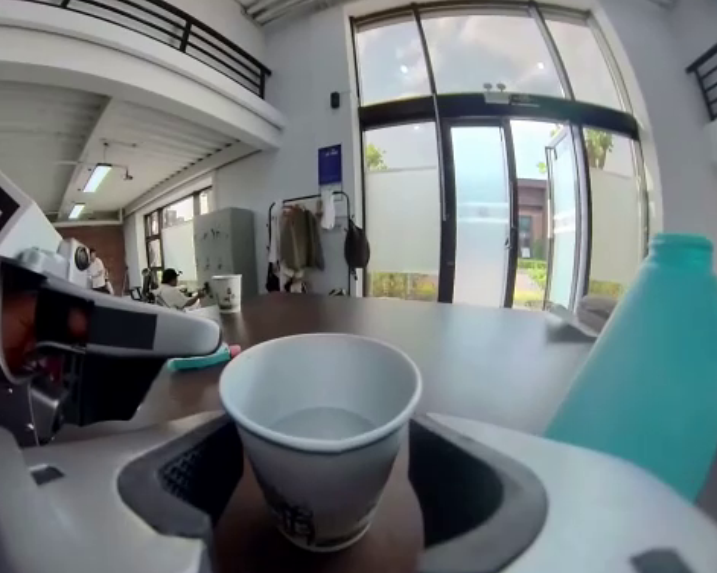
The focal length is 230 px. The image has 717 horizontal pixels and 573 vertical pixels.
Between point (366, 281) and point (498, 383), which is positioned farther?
point (366, 281)

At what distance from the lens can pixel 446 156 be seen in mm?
2379

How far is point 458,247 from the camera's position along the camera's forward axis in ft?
8.303

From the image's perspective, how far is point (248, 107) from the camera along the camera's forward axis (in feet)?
6.847

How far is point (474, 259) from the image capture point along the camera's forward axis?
8.188ft

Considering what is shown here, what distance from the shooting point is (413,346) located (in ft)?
1.070

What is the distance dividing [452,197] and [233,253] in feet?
8.951

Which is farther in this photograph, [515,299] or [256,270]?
[256,270]

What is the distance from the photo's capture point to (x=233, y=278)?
0.483m

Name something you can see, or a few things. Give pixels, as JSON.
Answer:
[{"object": "white cup", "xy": [320, 435]}]

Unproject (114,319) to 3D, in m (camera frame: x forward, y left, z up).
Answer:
(0.075, 0.120, -0.015)

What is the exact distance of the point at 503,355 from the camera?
11.45 inches

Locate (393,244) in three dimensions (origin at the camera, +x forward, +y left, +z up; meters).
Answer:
(2.781, -0.427, 0.507)

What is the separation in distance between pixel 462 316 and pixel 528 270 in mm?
2729

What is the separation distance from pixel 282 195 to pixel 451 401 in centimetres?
307.0

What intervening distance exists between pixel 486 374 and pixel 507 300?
263.7 centimetres

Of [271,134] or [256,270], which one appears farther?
[256,270]

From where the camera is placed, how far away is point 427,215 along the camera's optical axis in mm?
2599
